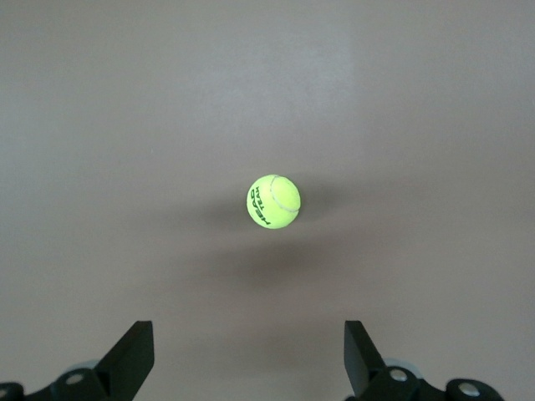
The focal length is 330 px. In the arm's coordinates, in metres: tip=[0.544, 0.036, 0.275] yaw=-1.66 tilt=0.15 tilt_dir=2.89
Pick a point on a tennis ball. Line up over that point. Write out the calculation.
Tennis ball: at (273, 200)
Spot straight below the gripper: (265, 213)
Offset right in the image ≈ 0.010 m
Offset up in the image ≈ 0.016 m
Image right, in the arm's axes = (cos(yaw), sin(yaw)) = (cos(-1.66), sin(-1.66)) = (-0.089, -0.996)
Image up, in the arm's axes = (-sin(yaw), cos(yaw)) = (0.996, -0.089)
Move = offset right × image right + offset up × image up = 0.010 × (-0.089, -0.996) + 0.016 × (0.996, -0.089) = (0.015, -0.011) m
Goal = tip + move = (0.544, 0.036) + (0.015, -0.011) = (0.559, 0.025) m
Distance to move = √(0.015² + (-0.011)²) = 0.019 m
Lined up before the move (within 0.02 m)? 0.019 < 0.02, so yes
